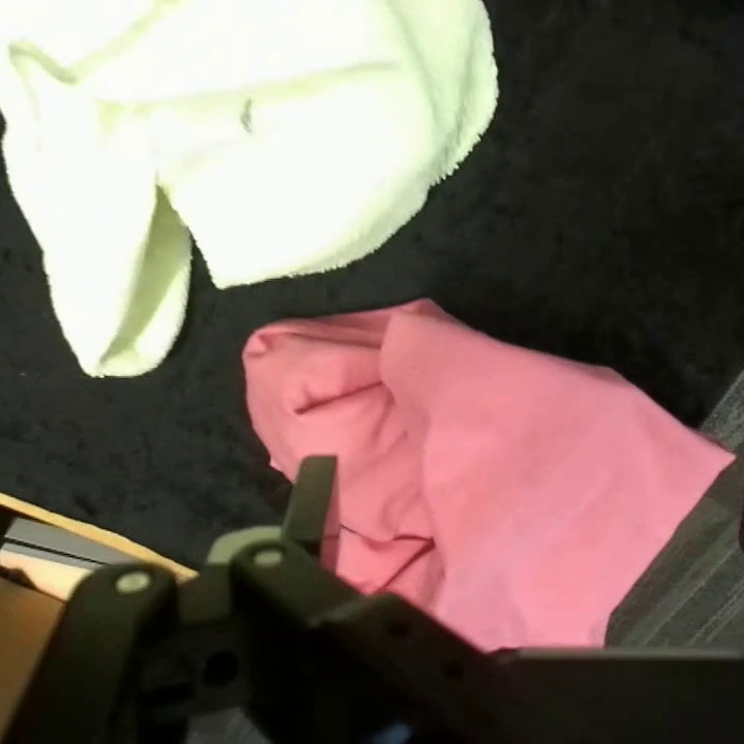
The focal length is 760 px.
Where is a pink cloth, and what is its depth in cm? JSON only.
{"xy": [524, 476], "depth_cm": 28.9}
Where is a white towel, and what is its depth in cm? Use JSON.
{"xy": [253, 125], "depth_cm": 23.3}
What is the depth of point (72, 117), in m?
0.240
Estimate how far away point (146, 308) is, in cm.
29.4
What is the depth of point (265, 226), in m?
0.251
